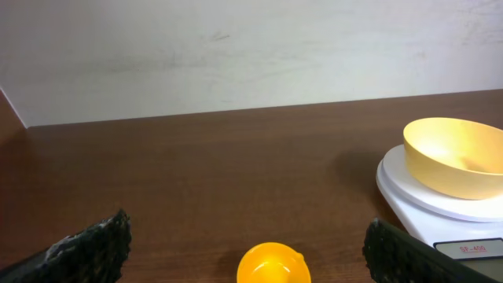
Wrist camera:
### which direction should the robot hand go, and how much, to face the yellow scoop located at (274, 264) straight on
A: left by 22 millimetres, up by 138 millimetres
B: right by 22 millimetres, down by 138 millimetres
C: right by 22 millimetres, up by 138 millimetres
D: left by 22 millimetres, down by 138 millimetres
B

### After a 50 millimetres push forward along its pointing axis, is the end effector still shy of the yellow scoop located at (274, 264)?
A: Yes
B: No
A

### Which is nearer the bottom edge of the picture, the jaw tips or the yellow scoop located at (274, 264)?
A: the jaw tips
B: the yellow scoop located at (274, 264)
B

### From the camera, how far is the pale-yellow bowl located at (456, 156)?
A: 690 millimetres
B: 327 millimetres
B

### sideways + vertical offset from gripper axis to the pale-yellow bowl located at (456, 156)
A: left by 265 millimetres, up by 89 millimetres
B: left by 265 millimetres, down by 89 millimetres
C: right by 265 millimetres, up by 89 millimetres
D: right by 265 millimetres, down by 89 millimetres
D

